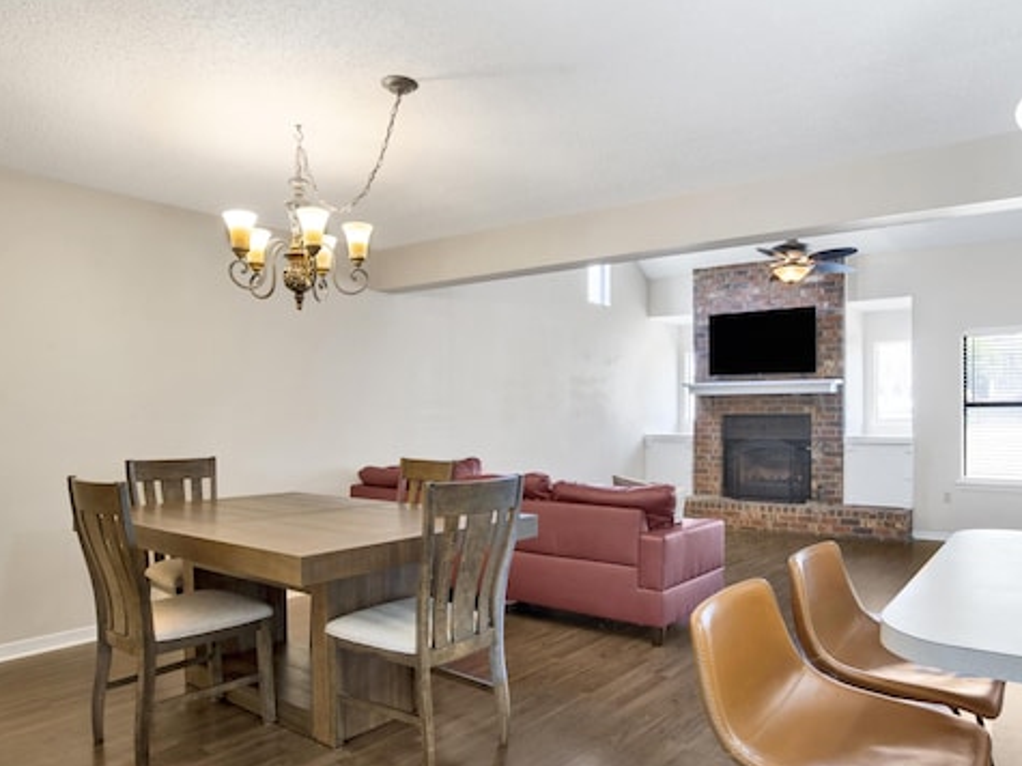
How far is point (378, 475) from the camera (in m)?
4.941
